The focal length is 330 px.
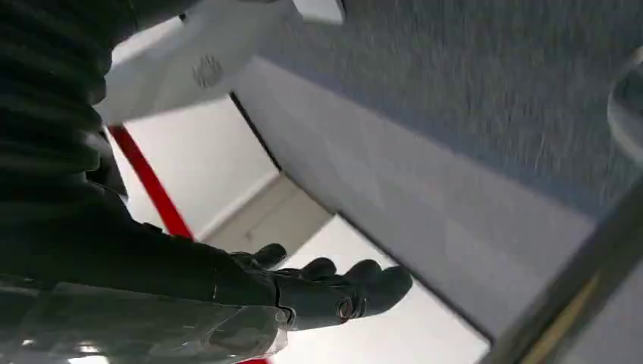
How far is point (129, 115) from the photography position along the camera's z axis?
940mm

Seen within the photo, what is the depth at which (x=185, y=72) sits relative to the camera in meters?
0.966

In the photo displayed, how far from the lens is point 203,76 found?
998 mm

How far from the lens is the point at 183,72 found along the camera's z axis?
3.164 ft

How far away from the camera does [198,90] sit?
3.316ft

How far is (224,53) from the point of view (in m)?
0.993

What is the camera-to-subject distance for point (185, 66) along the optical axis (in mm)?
958

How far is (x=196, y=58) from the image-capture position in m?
0.961

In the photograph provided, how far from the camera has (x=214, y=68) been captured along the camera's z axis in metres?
1.002
